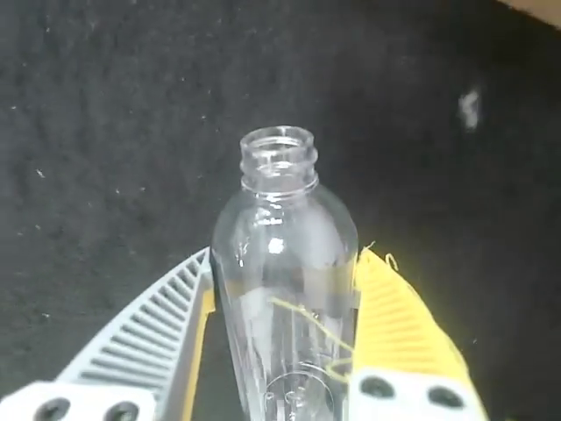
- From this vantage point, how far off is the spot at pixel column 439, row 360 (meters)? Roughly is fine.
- about 0.08 meters
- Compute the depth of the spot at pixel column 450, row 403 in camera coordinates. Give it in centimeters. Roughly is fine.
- about 7 centimeters
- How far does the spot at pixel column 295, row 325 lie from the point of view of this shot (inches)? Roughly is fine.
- about 5 inches
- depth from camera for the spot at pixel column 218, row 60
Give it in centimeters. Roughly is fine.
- about 15 centimeters
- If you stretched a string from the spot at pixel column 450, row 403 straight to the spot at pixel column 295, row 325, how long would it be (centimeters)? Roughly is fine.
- about 5 centimeters
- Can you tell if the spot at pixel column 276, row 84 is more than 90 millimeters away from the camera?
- yes
